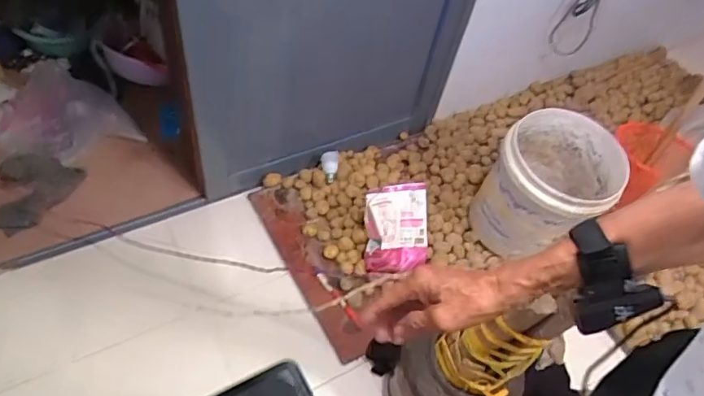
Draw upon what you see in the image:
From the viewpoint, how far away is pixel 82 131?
168.7 centimetres

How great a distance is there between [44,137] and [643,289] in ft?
5.995

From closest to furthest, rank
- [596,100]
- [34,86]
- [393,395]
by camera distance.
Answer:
[393,395], [34,86], [596,100]

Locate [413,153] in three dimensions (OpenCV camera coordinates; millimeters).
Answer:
(202, -147, 1682)

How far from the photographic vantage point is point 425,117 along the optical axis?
68.39 inches

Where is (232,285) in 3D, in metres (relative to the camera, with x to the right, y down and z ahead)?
(-0.321, 0.235, 1.351)

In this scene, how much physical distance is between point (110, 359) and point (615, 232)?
124.6 cm

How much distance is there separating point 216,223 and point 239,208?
0.268ft

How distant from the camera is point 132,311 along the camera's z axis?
4.278 feet

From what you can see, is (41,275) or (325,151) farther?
(325,151)

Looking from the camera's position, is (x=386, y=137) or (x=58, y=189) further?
(x=386, y=137)

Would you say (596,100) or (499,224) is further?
(596,100)

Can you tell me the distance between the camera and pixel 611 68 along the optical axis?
191.8 centimetres

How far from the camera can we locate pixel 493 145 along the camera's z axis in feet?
5.696

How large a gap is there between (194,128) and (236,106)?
140 millimetres

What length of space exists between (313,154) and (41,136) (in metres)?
0.931

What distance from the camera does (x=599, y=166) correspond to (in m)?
1.290

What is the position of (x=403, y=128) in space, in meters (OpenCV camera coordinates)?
(0.173, -0.238, 1.745)

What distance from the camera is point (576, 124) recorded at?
128.7cm

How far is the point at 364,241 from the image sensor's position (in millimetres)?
1450

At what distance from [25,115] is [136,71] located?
1.306 ft

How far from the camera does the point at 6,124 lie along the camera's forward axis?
1.630 meters

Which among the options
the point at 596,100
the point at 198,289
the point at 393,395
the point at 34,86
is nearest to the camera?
the point at 393,395
